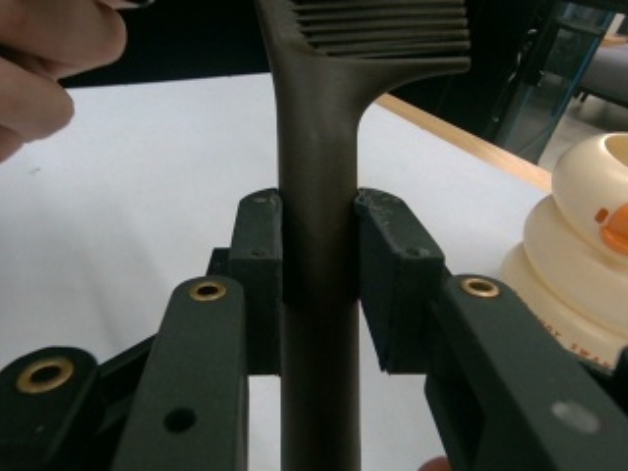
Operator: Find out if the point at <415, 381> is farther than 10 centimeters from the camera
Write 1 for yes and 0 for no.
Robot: 1
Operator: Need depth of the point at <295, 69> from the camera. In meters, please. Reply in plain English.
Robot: The estimated depth of the point at <295, 69> from the camera is 0.091 meters.
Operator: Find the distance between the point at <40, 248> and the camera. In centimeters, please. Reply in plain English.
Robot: Along the camera's viewing axis, the point at <40, 248> is 22.9 centimeters out.
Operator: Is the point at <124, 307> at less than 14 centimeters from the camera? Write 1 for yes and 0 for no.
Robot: 0
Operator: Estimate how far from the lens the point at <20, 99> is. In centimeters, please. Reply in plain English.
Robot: Measured from the camera, the point at <20, 99> is 11.5 centimeters away.
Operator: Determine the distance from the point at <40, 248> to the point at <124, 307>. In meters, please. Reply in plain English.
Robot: The 3D distance between the point at <40, 248> and the point at <124, 307> comes to 0.069 meters.
